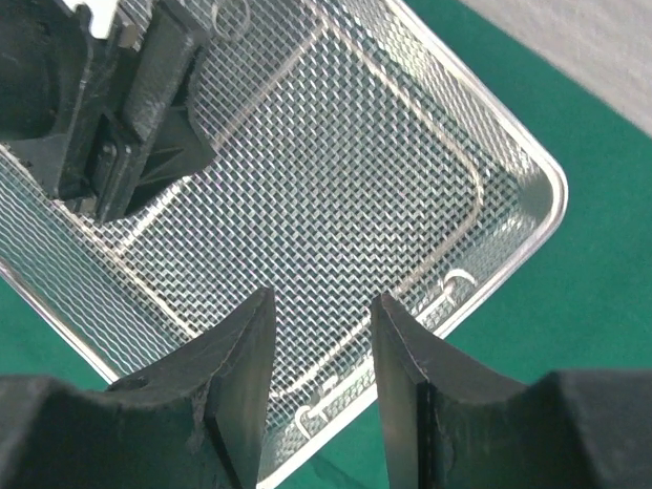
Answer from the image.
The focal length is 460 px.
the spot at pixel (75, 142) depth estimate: 7 inches.
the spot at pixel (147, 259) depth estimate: 12 inches.
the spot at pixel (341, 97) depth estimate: 12 inches.
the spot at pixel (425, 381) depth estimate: 3 inches.
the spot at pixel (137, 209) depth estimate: 8 inches.
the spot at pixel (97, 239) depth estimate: 12 inches.
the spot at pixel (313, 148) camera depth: 12 inches.
